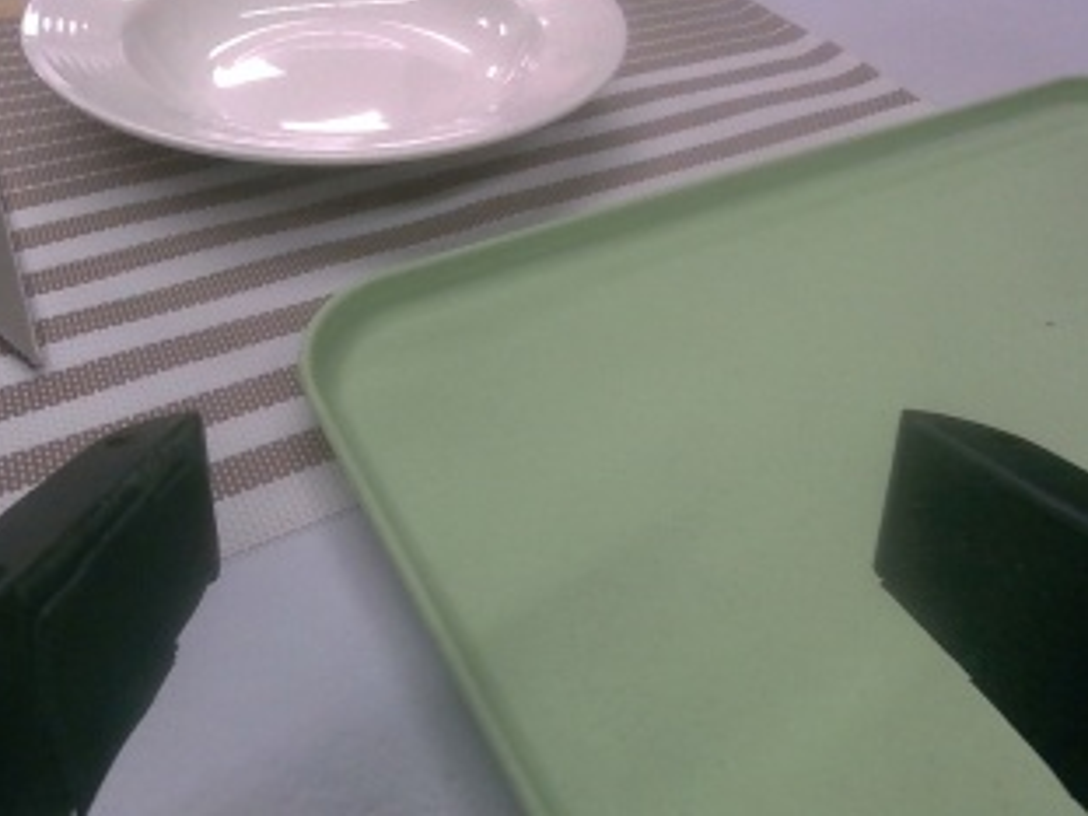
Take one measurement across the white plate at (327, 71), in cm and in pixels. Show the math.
Actual size: about 18.3 cm
Edge pixels: (36, 70), (613, 70)
Apparent size = 613 - 36 = 577 px
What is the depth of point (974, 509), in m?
0.077
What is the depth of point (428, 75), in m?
0.299
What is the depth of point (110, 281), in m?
0.218
